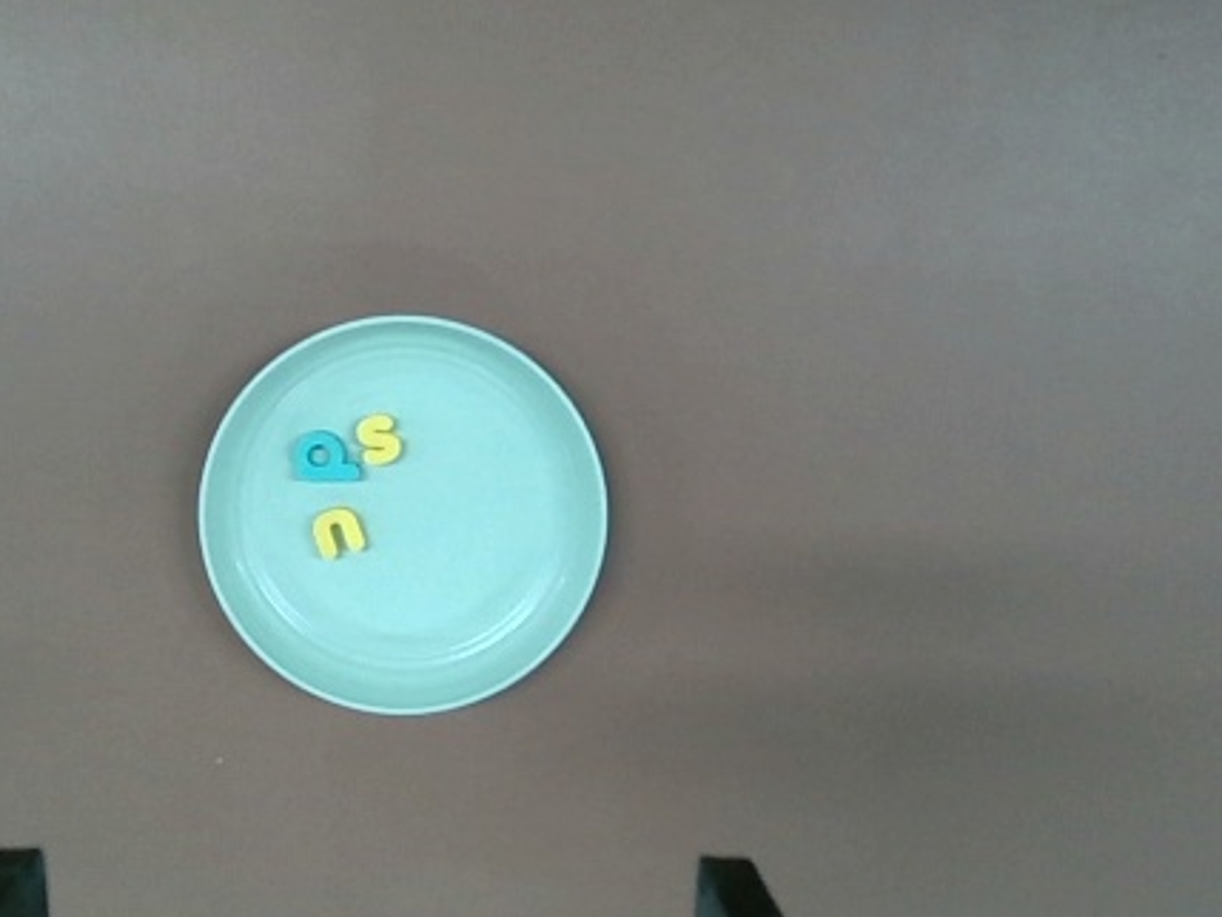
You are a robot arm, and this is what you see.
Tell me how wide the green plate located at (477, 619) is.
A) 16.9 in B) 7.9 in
B)
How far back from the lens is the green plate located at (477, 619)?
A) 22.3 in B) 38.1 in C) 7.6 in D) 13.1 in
A)
